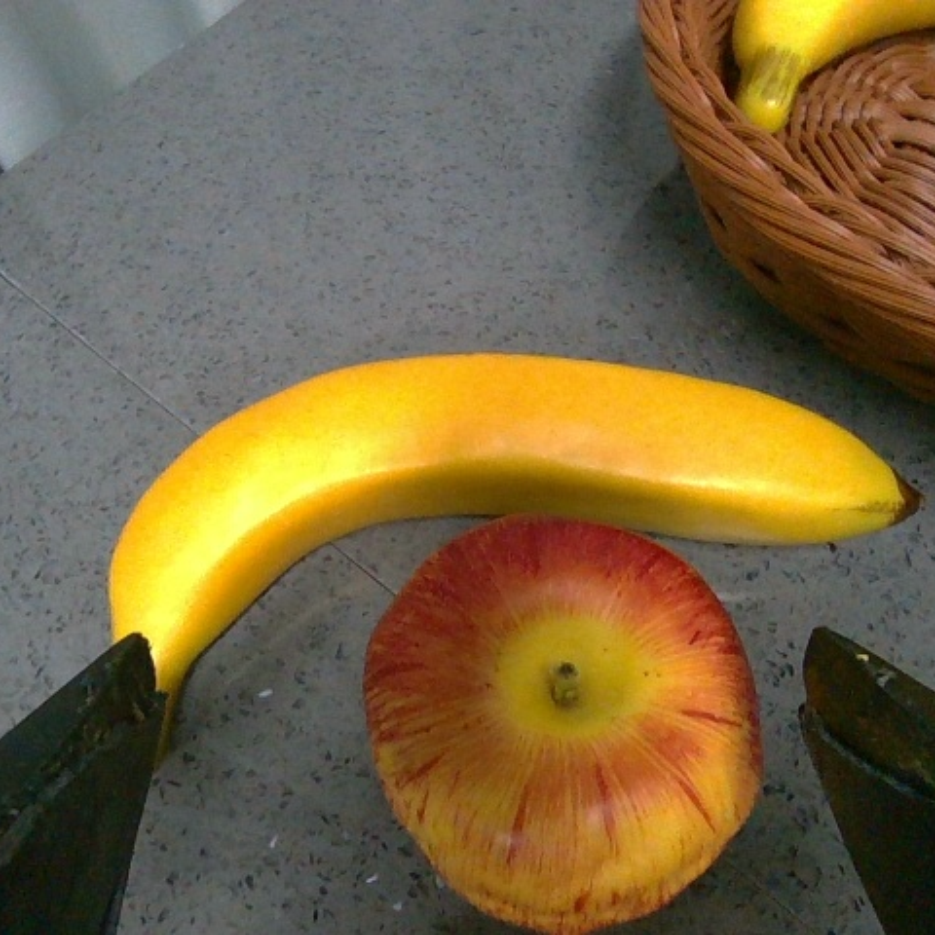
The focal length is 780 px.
sideways and vertical correction to aim the gripper at the apple basket at <793, 205>?
Right: 7.6 cm / up: 3.8 cm.
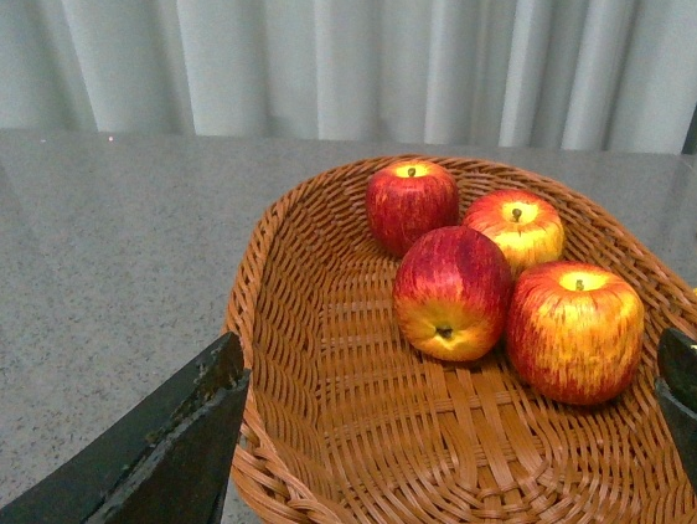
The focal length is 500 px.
sideways and vertical correction to aim the gripper at the apple basket at <365, 430>?
Left: 2.4 cm / down: 13.7 cm.
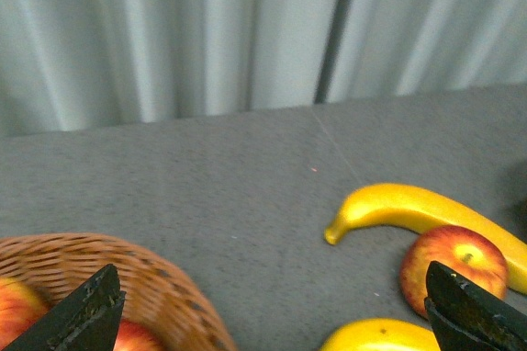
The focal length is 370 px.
sideways and vertical correction to aim the gripper at the banana at <393, 348>?
Right: 10.0 cm / down: 14.6 cm.
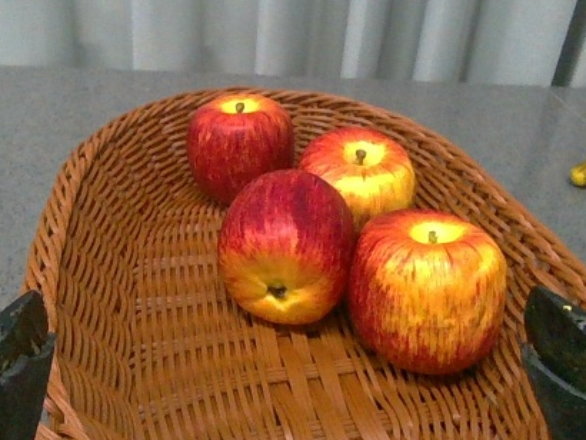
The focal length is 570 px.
sideways and vertical correction to aim the gripper at the apple basket at <187, 403>?
Left: 2.4 cm / down: 13.8 cm.
